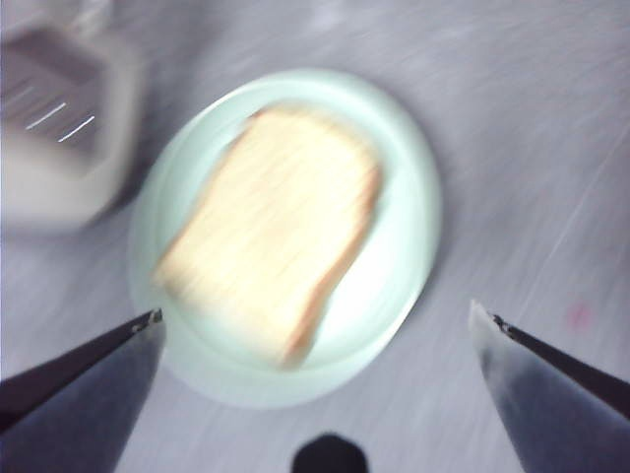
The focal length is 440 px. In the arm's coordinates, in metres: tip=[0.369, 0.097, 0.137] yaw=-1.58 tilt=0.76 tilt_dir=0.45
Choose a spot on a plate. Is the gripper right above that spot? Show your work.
Plate: pixel (368, 305)
Where the gripper would land: (407, 343)
Gap right in the image ≈ -0.021 m
Gap up in the image ≈ 0.021 m
Image right, in the arm's axes = (cos(yaw), sin(yaw)) = (cos(-1.58), sin(-1.58)) = (-0.009, -1.000)
Image up, in the arm's axes = (-sin(yaw), cos(yaw)) = (1.000, -0.009)
Move = gap right * image right + gap up * image up = -0.021 * (-0.009, -1.000) + 0.021 * (1.000, -0.009) = (0.021, 0.021) m
New position = tip + move = (0.369, 0.097) + (0.021, 0.021) = (0.390, 0.118) m
Distance to move = sqrt(0.021^2 + 0.021^2) = 0.030 m
Lined up (within 0.02 m)? 0.030 >= 0.02, so no
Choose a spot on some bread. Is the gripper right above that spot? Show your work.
Bread: pixel (272, 236)
Where the gripper would land: (407, 343)
Gap right in the image ≈ -0.076 m
Gap up in the image ≈ 0.062 m
Image right, in the arm's axes = (cos(yaw), sin(yaw)) = (cos(-1.58), sin(-1.58)) = (-0.009, -1.000)
Image up, in the arm's axes = (-sin(yaw), cos(yaw)) = (1.000, -0.009)
Move = gap right * image right + gap up * image up = -0.076 * (-0.009, -1.000) + 0.062 * (1.000, -0.009) = (0.063, 0.075) m
New position = tip + move = (0.369, 0.097) + (0.063, 0.075) = (0.432, 0.172) m
Distance to move = sqrt(0.063^2 + 0.075^2) = 0.098 m
Lined up (within 0.02 m)? 0.098 >= 0.02, so no
